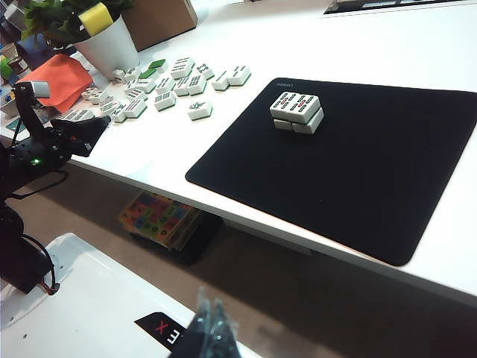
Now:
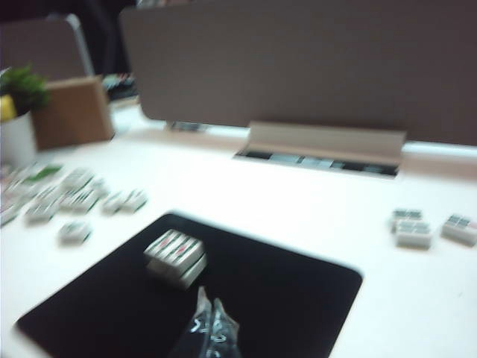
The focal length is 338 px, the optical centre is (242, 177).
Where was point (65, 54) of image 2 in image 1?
out of view
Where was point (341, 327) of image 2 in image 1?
[468, 139]
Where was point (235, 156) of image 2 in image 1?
[325, 14]
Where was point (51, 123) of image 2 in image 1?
[141, 22]
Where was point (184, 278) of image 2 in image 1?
[310, 124]
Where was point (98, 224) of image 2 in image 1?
[215, 99]
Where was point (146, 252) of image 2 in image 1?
[272, 108]
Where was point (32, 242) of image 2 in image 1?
[169, 124]
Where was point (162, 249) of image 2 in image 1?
[285, 104]
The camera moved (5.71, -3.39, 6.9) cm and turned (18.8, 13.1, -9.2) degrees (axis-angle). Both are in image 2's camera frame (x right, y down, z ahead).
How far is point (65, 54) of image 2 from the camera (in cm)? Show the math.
Match in image 1: out of view, so can't triangulate
Estimated depth ≈ 123.6 cm
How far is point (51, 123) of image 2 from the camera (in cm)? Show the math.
Match in image 1: (141, 22)
Lens distortion: small
Corrected for the turn = (141, 22) rotated by (-18.8, -13.1, 9.2) degrees = (82, 115)
Shift in x = 82 − 51 = 31 px
Pixels from centre = 82 − 242 = -160 px
Depth = (focal length × move right − pixels from centre × move ahead) ÷ shift = (338 × 5.71 − (-160) × 6.9) ÷ 31 = (1929.98 − (-1104)) ÷ 31 = 3033.98 ÷ 31 = 97.9 cm
